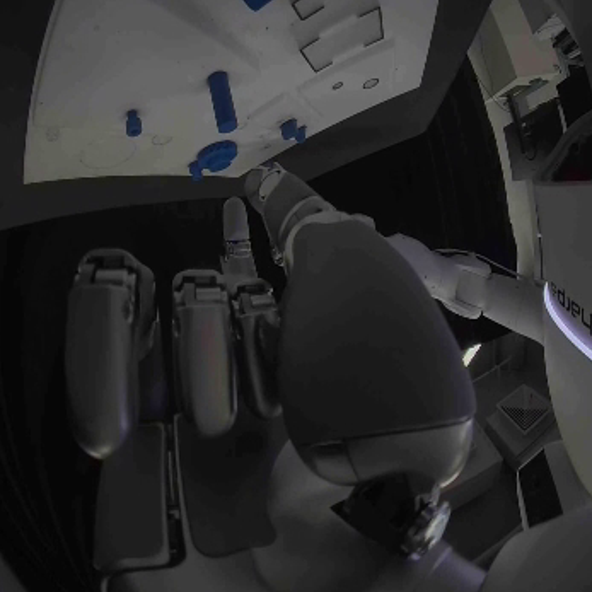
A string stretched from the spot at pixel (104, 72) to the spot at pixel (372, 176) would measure 1244 mm.
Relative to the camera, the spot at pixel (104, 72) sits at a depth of 86 mm.
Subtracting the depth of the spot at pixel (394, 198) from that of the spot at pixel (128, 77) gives -1034 mm.
